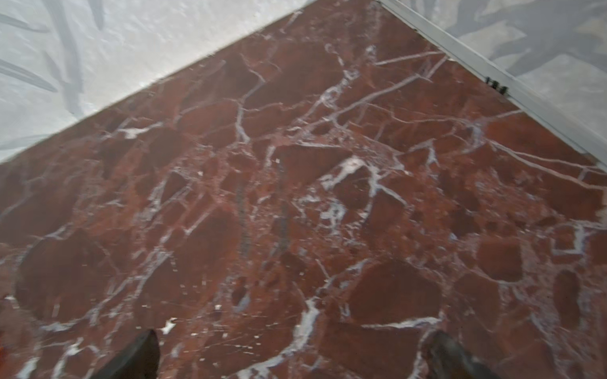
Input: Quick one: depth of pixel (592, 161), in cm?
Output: 24.5 cm
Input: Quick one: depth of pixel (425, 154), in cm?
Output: 28.1 cm
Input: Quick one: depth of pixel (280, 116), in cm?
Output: 35.2 cm
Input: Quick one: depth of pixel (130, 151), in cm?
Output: 38.3 cm
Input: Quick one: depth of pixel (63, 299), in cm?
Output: 28.5 cm
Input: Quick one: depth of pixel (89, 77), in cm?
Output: 45.0 cm
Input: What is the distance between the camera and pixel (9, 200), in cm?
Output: 39.1 cm
